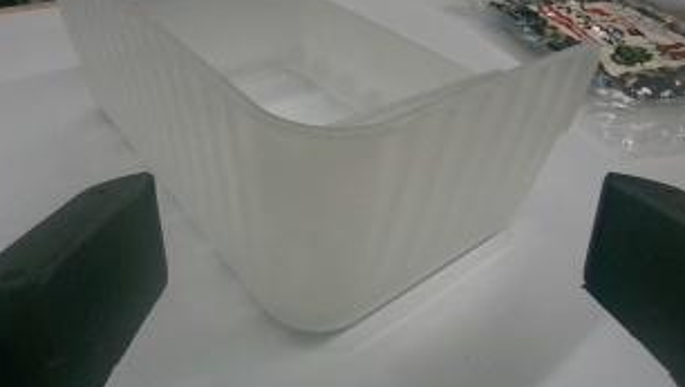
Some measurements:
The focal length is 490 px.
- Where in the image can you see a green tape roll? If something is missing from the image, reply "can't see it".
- can't see it
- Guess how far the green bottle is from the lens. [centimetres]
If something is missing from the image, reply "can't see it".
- can't see it
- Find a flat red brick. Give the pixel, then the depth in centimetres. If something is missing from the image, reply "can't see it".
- can't see it
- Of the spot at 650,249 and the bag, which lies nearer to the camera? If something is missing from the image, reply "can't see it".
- The spot at 650,249 is in front.
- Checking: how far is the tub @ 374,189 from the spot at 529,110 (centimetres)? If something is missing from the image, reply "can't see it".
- ~6.4 cm
